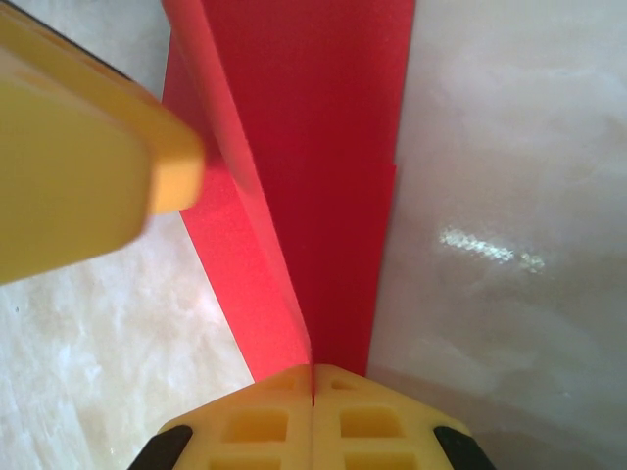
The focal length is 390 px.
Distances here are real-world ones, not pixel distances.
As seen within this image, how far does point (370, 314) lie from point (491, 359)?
26 mm

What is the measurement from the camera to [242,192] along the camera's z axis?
108 millimetres

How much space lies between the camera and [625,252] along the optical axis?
0.061 meters

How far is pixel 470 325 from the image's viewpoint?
74 mm

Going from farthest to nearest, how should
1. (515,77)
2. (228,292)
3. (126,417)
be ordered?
(126,417) > (228,292) > (515,77)

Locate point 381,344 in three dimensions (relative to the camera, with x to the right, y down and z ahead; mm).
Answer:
(15, 23, 85)

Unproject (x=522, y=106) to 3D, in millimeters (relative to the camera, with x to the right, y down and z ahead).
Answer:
(38, -24, 70)

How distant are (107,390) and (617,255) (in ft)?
0.564

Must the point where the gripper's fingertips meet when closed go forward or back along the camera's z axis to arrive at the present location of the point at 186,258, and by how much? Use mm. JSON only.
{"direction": "forward", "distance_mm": 33}

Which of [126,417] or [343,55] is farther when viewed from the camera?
[126,417]

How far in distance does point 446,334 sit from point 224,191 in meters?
0.073

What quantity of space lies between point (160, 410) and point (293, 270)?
8.1cm

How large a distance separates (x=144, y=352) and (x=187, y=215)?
5.5cm

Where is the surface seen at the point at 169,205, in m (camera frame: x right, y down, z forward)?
(-0.023, -0.005, 0.062)

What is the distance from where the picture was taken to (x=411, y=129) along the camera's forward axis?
0.082 meters

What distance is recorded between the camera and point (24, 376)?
0.676 feet

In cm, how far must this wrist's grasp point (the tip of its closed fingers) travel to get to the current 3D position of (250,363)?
2.4

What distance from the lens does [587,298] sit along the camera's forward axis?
64 millimetres

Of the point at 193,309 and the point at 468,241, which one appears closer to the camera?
the point at 468,241

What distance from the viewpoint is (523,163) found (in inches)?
2.75

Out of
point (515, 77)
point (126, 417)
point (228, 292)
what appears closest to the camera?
point (515, 77)

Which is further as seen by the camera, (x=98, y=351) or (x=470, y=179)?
(x=98, y=351)

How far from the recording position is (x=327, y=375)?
83mm

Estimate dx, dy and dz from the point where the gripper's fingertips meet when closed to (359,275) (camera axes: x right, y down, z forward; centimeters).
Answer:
(1.0, -2.7, -0.6)

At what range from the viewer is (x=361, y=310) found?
0.087m

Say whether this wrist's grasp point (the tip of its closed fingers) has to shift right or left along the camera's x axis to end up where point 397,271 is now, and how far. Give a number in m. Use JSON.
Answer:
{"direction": "right", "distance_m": 0.017}
